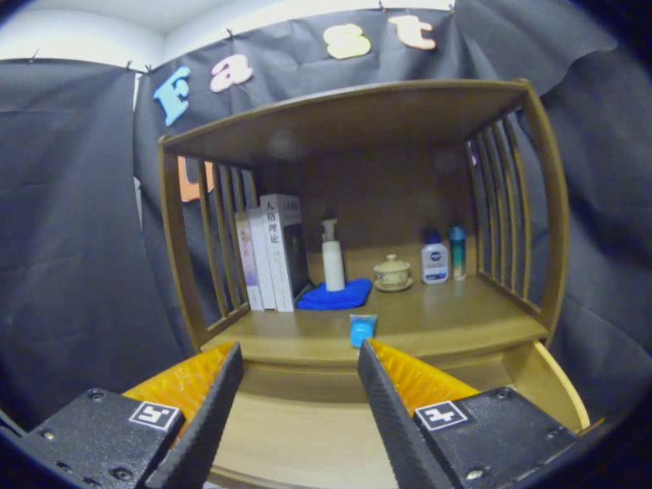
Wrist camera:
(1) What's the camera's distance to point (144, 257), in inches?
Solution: 39.9in
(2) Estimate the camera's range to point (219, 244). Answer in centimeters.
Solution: 51.4cm
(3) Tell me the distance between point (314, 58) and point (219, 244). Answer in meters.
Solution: 1.012m
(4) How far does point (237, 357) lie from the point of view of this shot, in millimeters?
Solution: 131mm
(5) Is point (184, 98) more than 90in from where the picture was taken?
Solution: no
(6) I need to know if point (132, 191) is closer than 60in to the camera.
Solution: yes
